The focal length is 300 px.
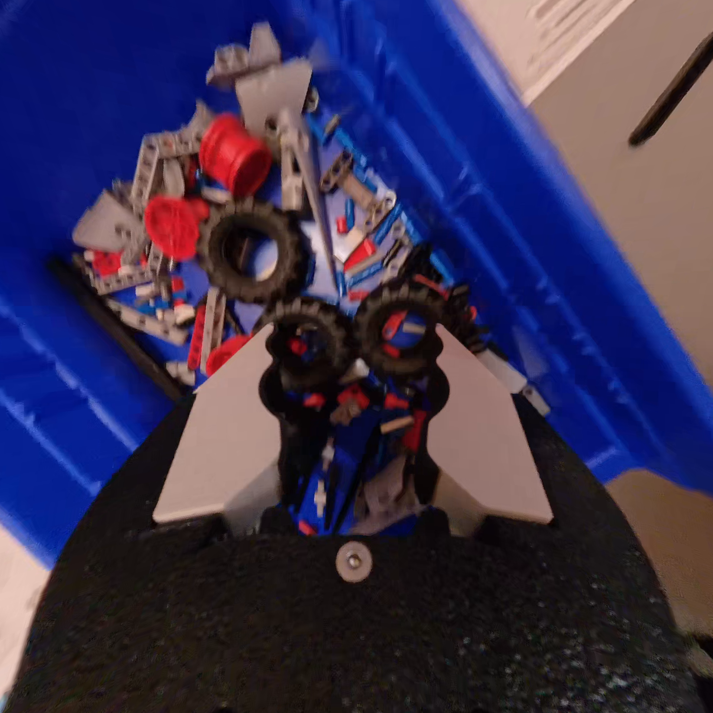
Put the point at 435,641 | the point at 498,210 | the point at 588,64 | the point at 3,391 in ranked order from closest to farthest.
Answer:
the point at 435,641 → the point at 498,210 → the point at 3,391 → the point at 588,64

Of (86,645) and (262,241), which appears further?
(262,241)

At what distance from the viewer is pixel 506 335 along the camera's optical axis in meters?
0.161

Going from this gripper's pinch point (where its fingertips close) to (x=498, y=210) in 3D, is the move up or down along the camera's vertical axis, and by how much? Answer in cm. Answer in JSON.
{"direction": "up", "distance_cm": 3.5}

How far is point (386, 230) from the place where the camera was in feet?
0.560

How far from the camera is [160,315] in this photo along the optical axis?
0.191m

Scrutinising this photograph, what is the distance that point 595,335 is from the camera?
0.333 feet

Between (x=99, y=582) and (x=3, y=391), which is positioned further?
(x=3, y=391)

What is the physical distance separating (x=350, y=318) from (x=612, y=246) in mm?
115

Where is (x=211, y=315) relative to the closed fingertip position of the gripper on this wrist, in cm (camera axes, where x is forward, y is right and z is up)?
(2.7, -8.7, 1.0)

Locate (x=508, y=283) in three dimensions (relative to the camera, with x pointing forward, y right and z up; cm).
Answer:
(12.6, 6.4, 3.1)

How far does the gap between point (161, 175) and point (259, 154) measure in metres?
0.058

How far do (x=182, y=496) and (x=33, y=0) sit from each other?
0.163 metres

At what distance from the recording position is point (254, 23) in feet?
0.463

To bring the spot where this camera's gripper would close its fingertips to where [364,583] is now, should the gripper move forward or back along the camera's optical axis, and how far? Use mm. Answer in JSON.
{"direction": "back", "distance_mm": 105}

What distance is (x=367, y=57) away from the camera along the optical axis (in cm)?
10.5

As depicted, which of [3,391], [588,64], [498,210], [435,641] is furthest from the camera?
[588,64]

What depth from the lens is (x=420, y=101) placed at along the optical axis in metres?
0.097

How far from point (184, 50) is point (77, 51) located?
0.136 ft

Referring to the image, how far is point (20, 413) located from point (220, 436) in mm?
122

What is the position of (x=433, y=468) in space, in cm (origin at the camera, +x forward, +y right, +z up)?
(7.1, 1.8, -2.6)

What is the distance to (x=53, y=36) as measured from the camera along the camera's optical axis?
106 mm

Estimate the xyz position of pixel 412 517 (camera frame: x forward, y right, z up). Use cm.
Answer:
(19.0, 3.5, -10.3)

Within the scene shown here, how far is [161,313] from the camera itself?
192 mm

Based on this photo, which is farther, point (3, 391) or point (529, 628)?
point (3, 391)

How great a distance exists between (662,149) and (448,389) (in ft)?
0.626

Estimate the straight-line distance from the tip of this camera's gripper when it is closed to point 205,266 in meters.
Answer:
0.085
